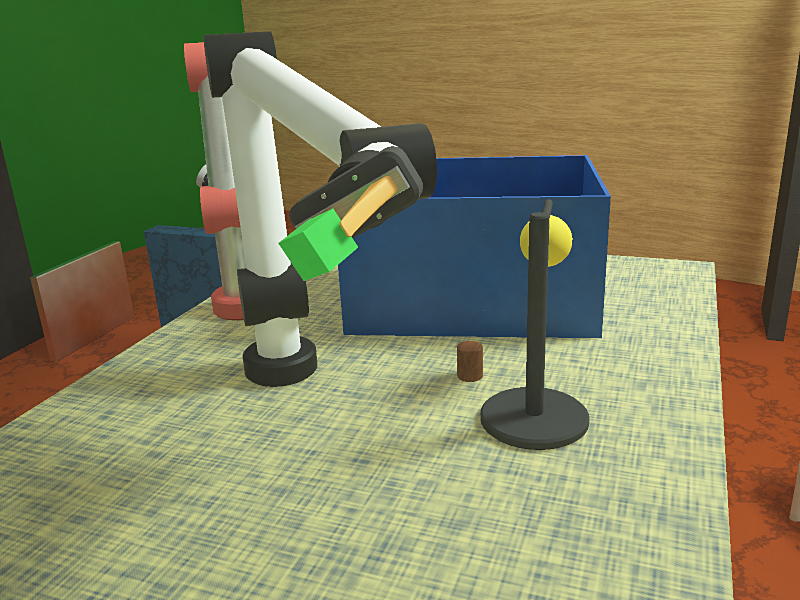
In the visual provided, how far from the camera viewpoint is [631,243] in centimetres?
401.5

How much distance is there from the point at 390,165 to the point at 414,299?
1.706ft

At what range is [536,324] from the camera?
84.7 centimetres

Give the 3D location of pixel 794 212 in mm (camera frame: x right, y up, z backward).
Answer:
(1552, 344, -2898)

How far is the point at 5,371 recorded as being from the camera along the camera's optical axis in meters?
3.160

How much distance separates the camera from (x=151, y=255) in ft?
9.225

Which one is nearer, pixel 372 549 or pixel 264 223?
pixel 372 549

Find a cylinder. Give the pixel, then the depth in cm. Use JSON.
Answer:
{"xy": [470, 361], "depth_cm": 99.5}

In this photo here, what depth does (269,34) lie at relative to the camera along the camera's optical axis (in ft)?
3.139

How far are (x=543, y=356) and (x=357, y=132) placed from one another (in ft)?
1.108

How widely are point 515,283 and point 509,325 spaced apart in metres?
0.069

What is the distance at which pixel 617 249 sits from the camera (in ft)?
13.365

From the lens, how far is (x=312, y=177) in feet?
17.169

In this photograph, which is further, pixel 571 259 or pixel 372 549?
pixel 571 259

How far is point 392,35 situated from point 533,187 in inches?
135.23

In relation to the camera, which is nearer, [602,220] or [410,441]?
[410,441]

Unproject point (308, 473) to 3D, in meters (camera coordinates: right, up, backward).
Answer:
(-0.103, -0.195, -0.827)

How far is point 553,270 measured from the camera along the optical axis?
1.088m
